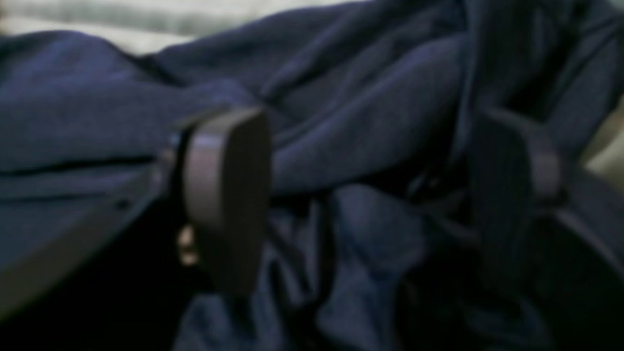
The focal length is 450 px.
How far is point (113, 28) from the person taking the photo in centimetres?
25.4

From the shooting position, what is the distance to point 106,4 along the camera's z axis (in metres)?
0.258

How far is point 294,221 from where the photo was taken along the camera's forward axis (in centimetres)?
15.8

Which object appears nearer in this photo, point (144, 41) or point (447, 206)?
point (447, 206)

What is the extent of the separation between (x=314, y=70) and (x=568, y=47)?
9.7 centimetres

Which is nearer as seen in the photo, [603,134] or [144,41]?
[603,134]

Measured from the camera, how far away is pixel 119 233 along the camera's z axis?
7.2cm

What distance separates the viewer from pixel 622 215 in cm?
6.7

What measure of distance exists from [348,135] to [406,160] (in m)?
0.021

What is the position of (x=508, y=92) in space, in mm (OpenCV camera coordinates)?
(65, -28, 140)

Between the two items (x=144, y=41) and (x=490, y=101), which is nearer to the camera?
(x=490, y=101)

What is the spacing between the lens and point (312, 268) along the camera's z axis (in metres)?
0.152

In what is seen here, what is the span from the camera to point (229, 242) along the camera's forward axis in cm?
8.8

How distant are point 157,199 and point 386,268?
8.4 cm

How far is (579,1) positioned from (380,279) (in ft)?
0.418

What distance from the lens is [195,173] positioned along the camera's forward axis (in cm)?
8.4

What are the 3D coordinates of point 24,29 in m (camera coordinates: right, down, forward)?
(-0.162, -0.083, 0.272)

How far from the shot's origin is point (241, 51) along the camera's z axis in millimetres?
199

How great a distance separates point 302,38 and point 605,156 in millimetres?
129

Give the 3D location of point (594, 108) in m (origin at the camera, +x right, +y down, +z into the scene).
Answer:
(0.106, -0.025, 0.154)

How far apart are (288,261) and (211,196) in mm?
75
